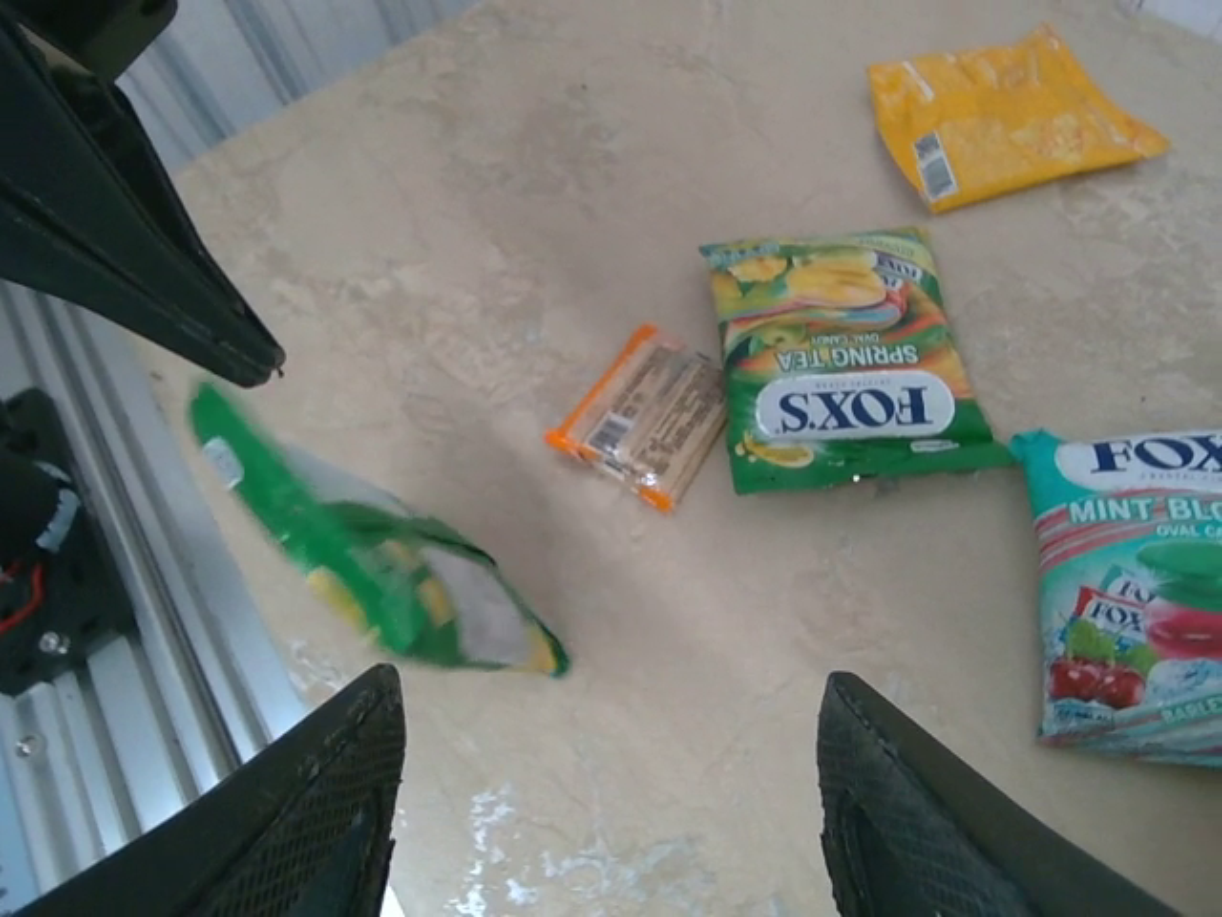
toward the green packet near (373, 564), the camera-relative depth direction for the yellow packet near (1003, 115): closer
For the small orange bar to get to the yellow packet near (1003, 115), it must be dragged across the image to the right.
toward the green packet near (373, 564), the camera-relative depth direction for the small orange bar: closer
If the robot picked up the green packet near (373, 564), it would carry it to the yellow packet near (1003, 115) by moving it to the right in the frame.
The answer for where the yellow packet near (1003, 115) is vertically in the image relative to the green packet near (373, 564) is up.
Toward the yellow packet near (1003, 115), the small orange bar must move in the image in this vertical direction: up.
